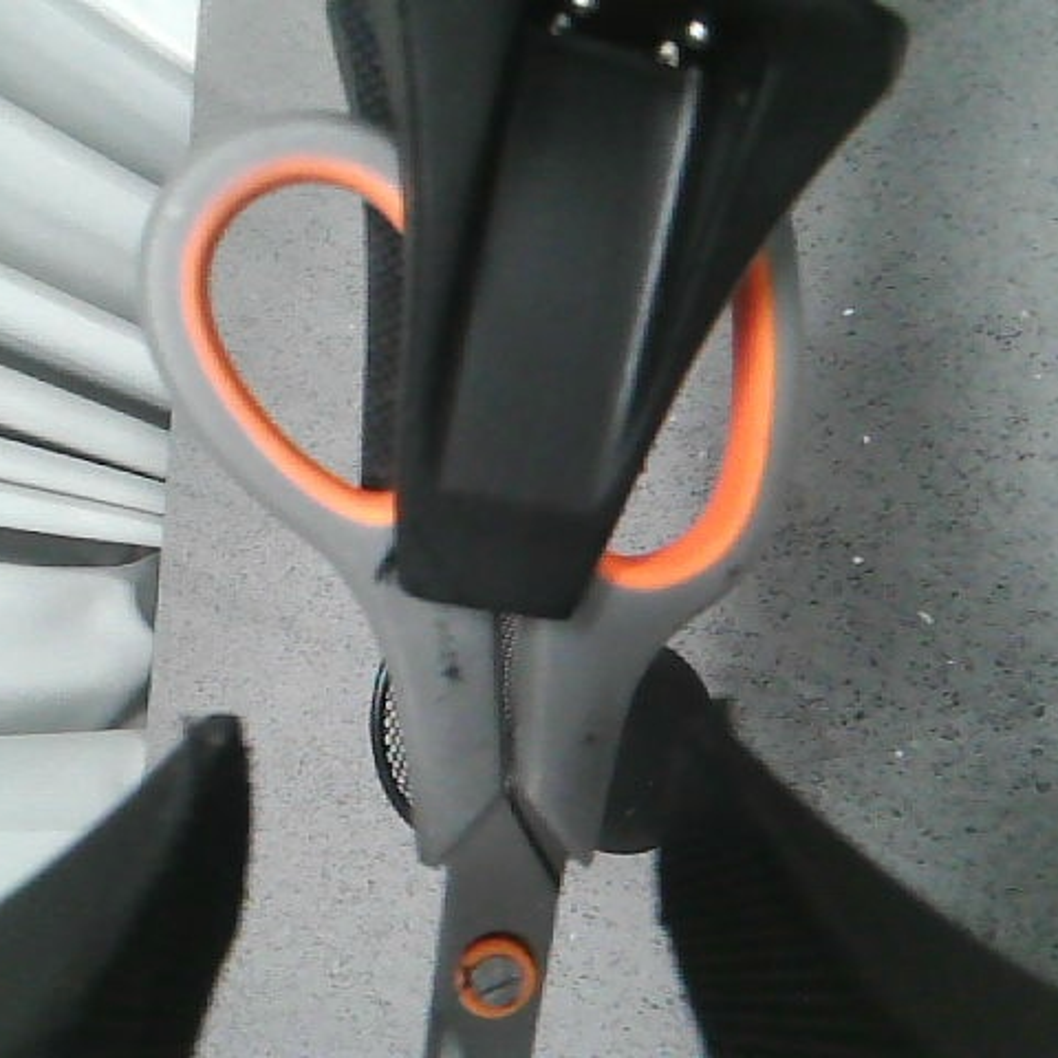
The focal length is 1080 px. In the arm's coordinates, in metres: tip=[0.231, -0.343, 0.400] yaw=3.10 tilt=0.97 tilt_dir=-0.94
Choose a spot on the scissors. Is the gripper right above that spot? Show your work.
Scissors: pixel (510, 704)
Where the gripper would land: (505, 800)
Gap right in the picture: about 0.003 m
Gap up in the picture: about 0.010 m
Picture right, in the arm's axes = (cos(yaw), sin(yaw)) = (cos(3.10), sin(3.10)) = (-0.999, 0.042)
Picture up, in the arm's axes = (-sin(yaw), cos(yaw)) = (-0.042, -0.999)
Move = gap right * picture right + gap up * picture up = 0.003 * (-0.999, 0.042) + 0.010 * (-0.042, -0.999) = (-0.003, -0.010) m
New position = tip + move = (0.231, -0.343) + (-0.003, -0.010) = (0.228, -0.353) m
Length of the move = sqrt((-0.003)^2 + (-0.010)^2) = 0.010 m
Lined up (within 0.02 m)? 0.010 < 0.02, so yes
